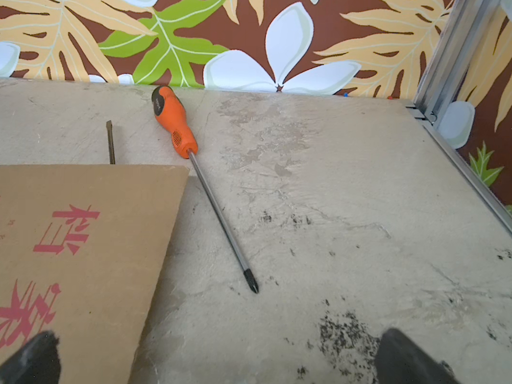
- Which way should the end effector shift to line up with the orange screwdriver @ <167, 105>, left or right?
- Left for the orange screwdriver @ <167, 105>.
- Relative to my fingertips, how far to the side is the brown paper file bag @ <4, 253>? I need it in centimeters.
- Something like 14.8 cm left.
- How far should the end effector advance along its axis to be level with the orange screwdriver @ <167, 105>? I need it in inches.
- About 11.1 in, forward only.
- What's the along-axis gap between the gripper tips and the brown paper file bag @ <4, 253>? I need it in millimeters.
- I'd say 111 mm.
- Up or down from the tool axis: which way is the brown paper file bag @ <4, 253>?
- The gripper should go down.
